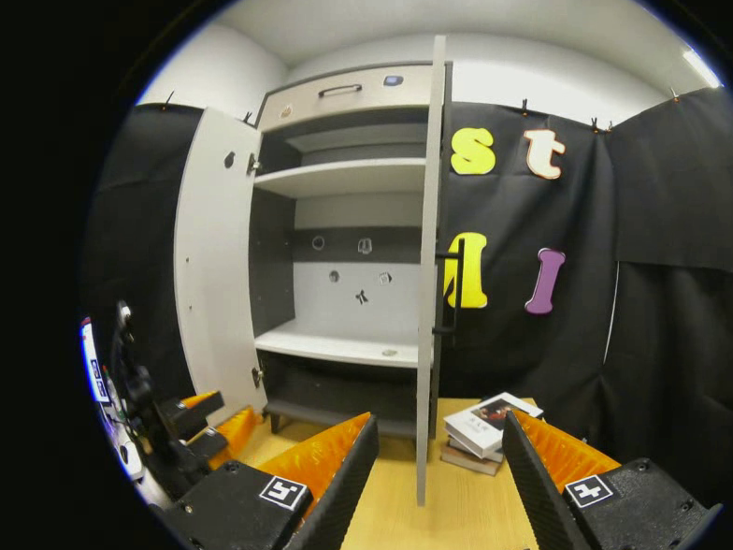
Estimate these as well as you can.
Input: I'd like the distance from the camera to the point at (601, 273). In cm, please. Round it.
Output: 86 centimetres
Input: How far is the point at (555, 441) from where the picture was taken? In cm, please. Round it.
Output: 8 centimetres
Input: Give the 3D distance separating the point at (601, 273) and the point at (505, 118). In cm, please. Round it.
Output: 88 centimetres
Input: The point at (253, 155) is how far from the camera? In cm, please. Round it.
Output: 63 centimetres
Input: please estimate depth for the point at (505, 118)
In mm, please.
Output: 929 millimetres
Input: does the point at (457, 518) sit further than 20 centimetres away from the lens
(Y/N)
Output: Y
